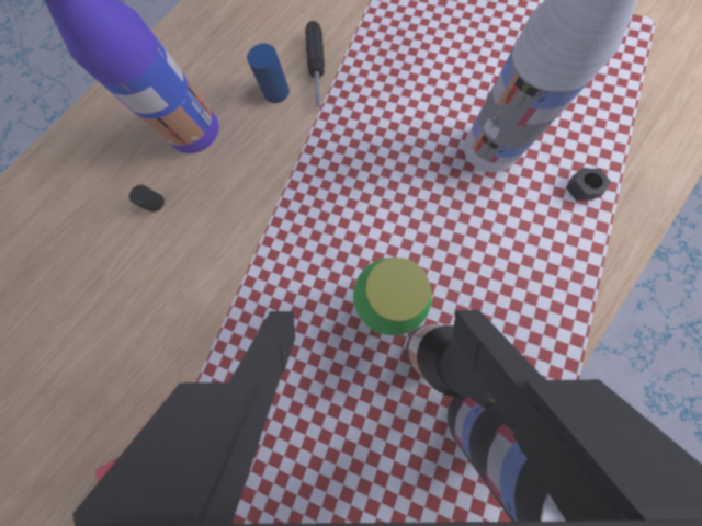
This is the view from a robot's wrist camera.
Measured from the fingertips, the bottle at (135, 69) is 0.260 m away.
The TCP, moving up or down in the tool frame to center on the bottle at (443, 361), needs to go 0.035 m down.
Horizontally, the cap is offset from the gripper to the left.
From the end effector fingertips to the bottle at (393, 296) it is 0.017 m.
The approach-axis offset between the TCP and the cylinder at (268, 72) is 0.207 m.
